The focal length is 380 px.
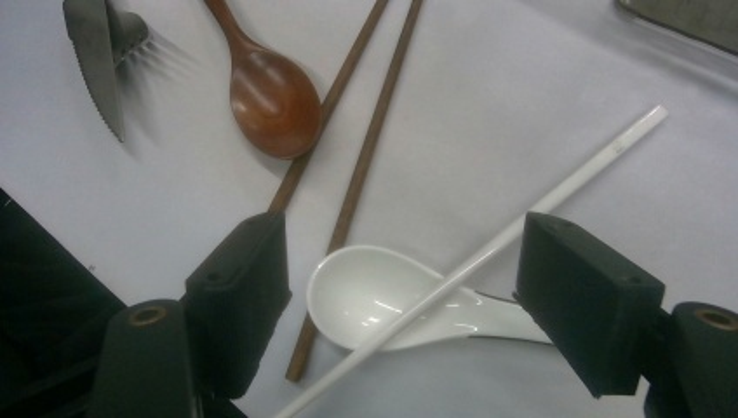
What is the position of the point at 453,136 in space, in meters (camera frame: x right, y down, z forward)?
(0.042, -0.036, 0.183)

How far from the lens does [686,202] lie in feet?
0.545

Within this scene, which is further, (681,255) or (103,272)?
(103,272)

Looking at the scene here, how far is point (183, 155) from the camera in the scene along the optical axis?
0.635 ft

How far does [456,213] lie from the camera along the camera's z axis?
0.175m

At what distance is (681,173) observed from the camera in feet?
0.555

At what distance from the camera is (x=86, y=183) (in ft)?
0.640

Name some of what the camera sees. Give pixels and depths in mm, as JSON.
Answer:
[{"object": "white ceramic spoon", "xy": [366, 302], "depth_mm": 157}, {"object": "brown wooden spoon", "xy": [274, 96], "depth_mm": 174}, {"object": "knife", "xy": [93, 70], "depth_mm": 191}]

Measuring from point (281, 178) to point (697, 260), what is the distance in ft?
0.621

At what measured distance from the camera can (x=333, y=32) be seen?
0.202m

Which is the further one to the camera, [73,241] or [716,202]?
[73,241]

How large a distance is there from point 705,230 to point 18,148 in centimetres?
34.1

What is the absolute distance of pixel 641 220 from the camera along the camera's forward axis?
0.546 ft

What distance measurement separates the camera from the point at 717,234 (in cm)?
16.2

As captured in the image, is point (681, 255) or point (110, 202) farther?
point (110, 202)

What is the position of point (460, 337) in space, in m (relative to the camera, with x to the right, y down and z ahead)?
(0.037, 0.051, 0.152)

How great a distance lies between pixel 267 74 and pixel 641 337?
0.562 ft

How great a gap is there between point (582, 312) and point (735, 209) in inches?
5.83
